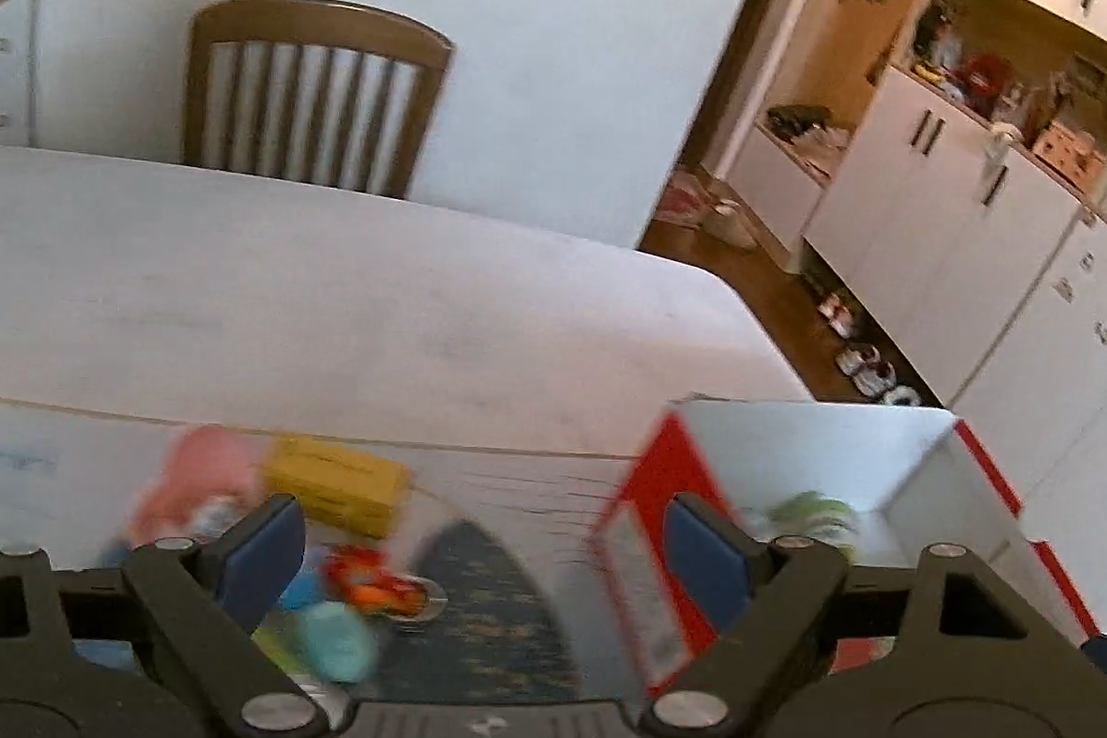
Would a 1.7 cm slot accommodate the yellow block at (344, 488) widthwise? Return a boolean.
False

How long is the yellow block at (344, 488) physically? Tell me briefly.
close to 7.3 cm

